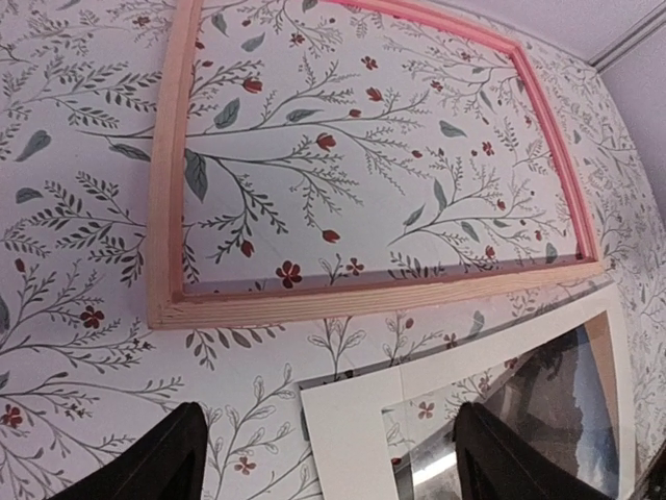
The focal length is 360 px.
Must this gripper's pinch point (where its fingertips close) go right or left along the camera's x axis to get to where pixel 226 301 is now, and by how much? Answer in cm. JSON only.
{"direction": "left", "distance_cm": 5.7}

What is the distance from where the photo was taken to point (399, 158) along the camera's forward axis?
27.8 cm

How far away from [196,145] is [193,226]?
0.059 metres

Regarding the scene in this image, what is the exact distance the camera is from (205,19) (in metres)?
0.260

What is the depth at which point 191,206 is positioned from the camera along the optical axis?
215mm

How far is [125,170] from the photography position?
0.676ft

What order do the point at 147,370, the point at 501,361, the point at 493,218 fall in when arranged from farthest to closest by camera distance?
the point at 493,218 > the point at 501,361 > the point at 147,370

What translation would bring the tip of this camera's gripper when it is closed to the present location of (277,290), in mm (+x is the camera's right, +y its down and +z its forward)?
(-32, -25, 115)

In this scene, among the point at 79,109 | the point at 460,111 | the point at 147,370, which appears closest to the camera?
the point at 147,370

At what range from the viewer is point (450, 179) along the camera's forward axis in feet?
0.951

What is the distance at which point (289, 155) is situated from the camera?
0.247m

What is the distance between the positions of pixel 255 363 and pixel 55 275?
13.8 centimetres

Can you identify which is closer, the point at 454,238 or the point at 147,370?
the point at 147,370

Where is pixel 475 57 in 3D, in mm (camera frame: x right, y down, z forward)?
(176, -227, 365)

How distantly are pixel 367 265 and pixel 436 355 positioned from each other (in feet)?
0.266

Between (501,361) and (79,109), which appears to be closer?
(79,109)

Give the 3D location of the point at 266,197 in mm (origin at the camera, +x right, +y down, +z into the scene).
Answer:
(-42, -32, 233)

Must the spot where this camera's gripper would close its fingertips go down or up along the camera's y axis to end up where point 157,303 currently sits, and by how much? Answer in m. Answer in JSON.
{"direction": "up", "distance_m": 0.020}

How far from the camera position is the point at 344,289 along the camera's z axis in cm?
22.4

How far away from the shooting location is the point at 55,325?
167mm

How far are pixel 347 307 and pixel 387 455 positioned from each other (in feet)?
0.350

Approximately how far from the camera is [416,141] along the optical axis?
290mm

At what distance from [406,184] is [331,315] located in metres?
0.120

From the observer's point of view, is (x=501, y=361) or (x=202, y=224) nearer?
(x=202, y=224)

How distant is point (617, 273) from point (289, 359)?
1.398 ft

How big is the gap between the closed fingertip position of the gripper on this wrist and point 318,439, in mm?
123

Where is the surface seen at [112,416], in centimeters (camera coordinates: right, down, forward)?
(-12.7, 10.0, 16.5)
